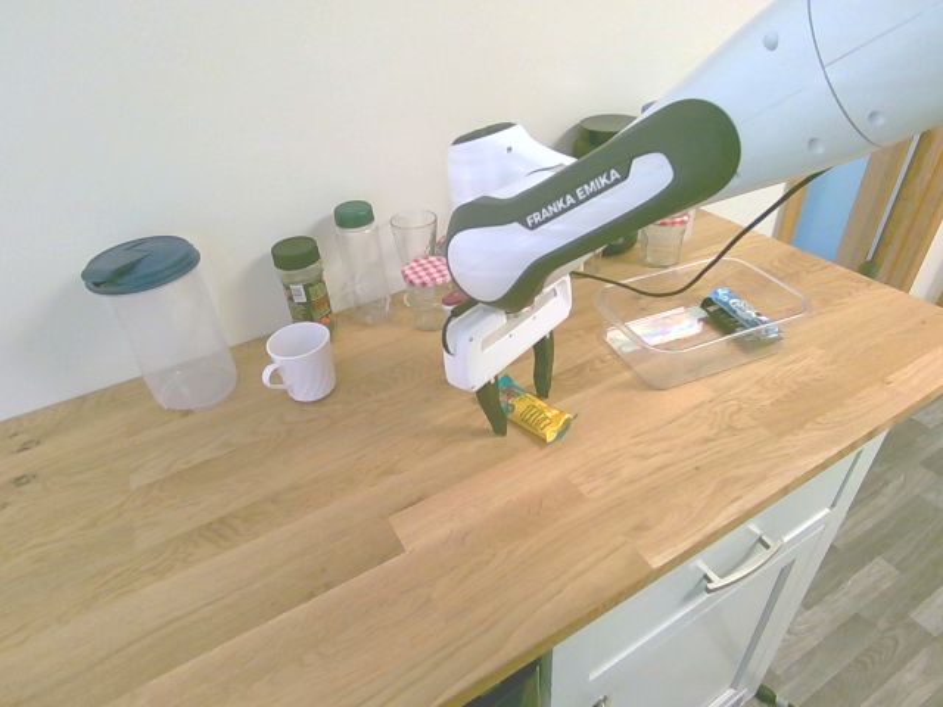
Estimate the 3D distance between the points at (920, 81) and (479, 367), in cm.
42.6
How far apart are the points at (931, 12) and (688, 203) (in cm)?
13.9
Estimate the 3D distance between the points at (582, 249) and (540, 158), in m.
0.152
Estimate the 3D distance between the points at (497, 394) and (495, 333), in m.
0.079
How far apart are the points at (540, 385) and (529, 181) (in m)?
0.325
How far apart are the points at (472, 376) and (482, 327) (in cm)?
5.3
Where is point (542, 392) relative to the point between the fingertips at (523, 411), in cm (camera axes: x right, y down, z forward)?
2.7, -2.3, 1.8
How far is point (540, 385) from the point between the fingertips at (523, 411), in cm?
4.3
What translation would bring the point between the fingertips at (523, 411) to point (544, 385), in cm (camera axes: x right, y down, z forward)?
2.8, -3.4, 0.9
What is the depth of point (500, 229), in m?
0.444
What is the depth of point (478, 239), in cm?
45.8
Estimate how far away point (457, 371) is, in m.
0.618
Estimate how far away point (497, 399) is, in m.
0.676
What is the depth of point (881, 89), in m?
0.299
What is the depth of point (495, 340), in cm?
63.5
